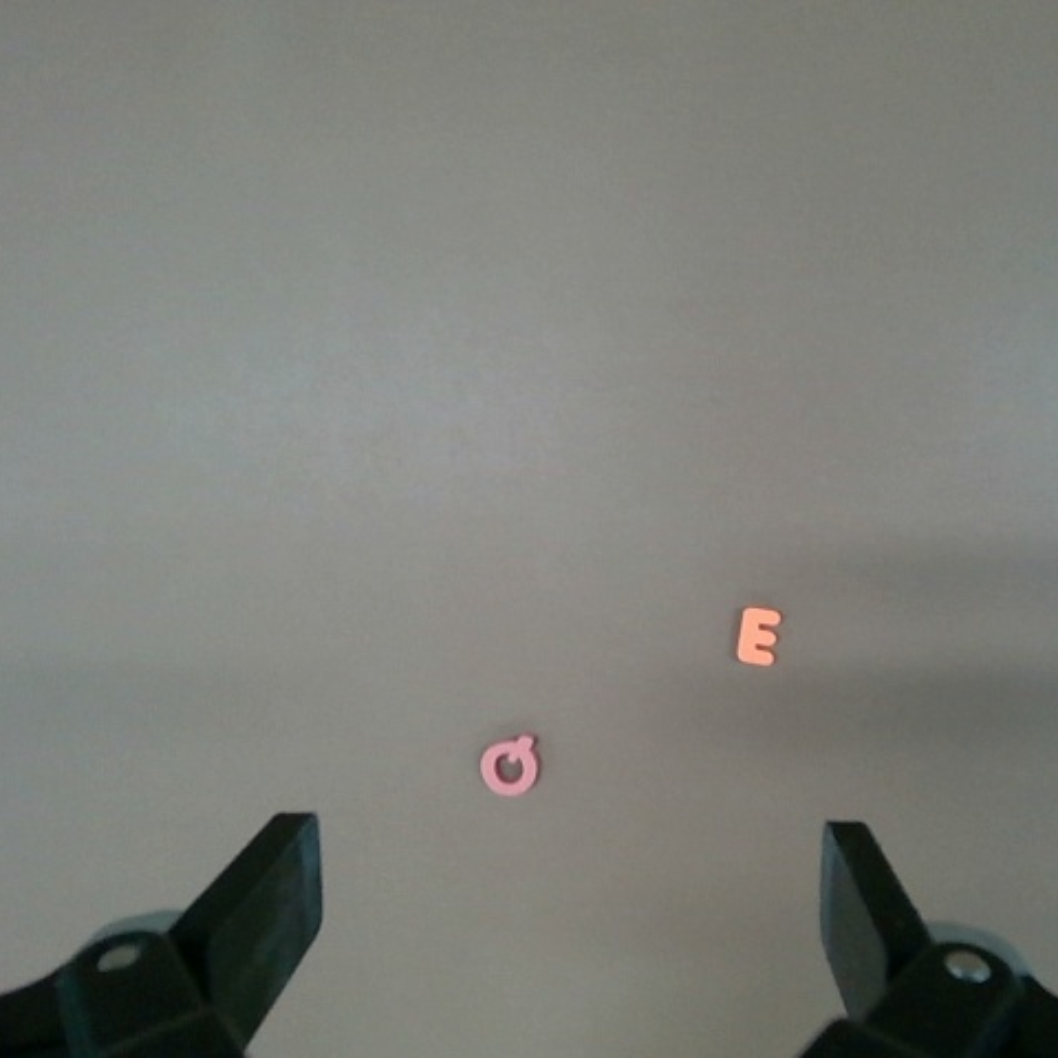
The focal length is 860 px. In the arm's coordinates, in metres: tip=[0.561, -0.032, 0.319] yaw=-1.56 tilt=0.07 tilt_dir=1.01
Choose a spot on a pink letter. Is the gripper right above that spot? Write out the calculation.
Pink letter: pixel (510, 765)
Where the gripper would land: (644, 618)
Gap right in the image ≈ -0.081 m
Gap up in the image ≈ -0.086 m
Image right, in the arm's axes = (cos(yaw), sin(yaw)) = (cos(-1.56), sin(-1.56)) = (0.011, -1.000)
Image up, in the arm's axes = (-sin(yaw), cos(yaw)) = (1.000, 0.011)
Move = gap right · image right + gap up · image up = -0.081 · (0.011, -1.000) + (-0.086) · (1.000, 0.011) = (-0.087, 0.080) m
New position = tip + move = (0.561, -0.032) + (-0.087, 0.080) = (0.474, 0.048) m
Length of the move = √((-0.087)² + 0.080²) = 0.118 m
Lined up (within 0.02 m)? 0.118 ≥ 0.02, so no
